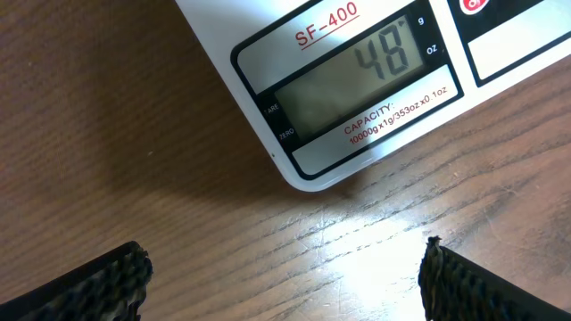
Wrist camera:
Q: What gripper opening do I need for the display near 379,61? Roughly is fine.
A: Something like 2 cm.
